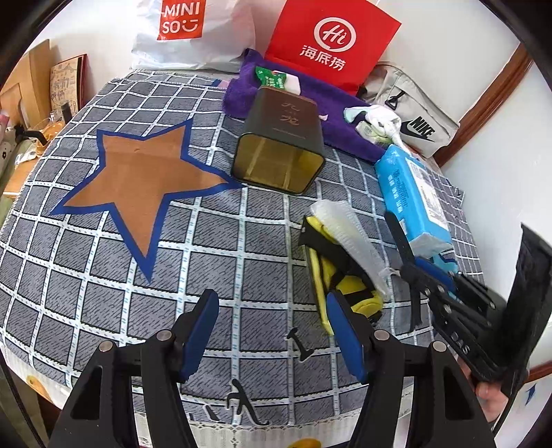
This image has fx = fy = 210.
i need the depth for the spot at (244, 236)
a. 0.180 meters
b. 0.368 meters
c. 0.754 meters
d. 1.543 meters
a. 0.180 meters

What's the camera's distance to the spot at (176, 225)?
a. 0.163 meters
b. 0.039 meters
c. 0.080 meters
a. 0.163 meters

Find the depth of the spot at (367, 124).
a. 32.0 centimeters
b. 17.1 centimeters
a. 32.0 centimeters

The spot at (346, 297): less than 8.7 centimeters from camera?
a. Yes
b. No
b. No

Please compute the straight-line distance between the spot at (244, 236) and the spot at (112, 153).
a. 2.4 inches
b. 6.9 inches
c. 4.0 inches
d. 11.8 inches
b. 6.9 inches

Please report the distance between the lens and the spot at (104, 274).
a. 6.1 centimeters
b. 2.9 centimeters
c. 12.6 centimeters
c. 12.6 centimeters

